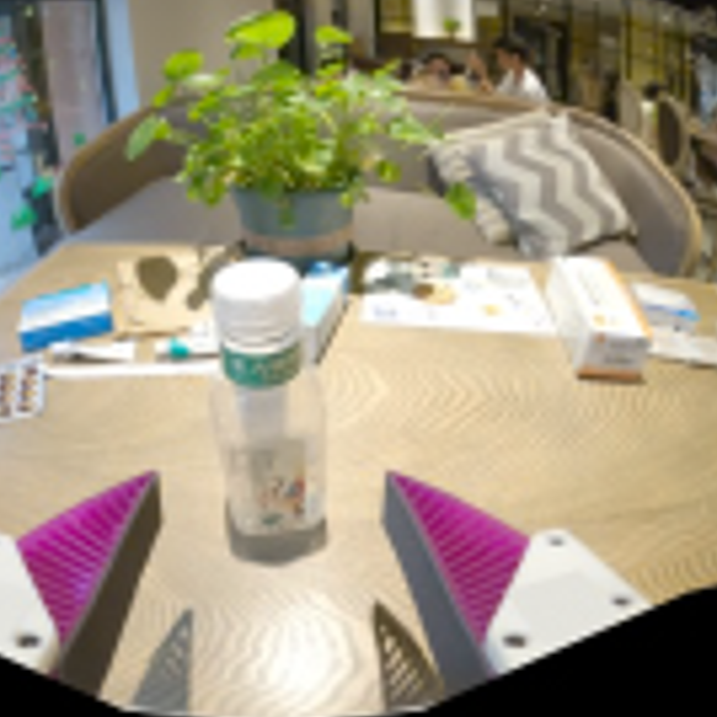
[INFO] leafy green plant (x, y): (307, 125)
